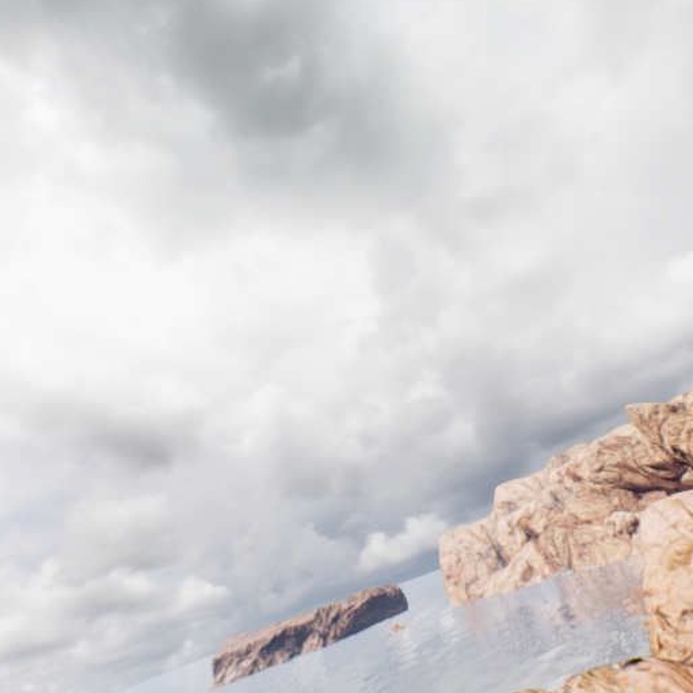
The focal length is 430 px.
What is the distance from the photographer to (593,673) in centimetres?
2457

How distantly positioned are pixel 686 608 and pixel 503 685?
3439 centimetres

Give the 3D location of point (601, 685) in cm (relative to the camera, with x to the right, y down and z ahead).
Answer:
(1356, 1774, 2352)

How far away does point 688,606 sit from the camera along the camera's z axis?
6560 cm

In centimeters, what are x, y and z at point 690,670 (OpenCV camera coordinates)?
(1800, 1669, 2298)

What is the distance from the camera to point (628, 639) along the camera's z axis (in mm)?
79911

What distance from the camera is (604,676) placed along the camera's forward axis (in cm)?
2413

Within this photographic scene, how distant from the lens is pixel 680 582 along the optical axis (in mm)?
67209

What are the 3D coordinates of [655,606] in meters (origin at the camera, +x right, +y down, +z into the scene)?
(48.79, 40.40, 69.02)

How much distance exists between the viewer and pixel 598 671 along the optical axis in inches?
967

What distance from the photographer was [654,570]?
70.9m

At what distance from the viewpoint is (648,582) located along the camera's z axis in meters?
71.0

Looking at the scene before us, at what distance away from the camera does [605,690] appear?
75.7ft
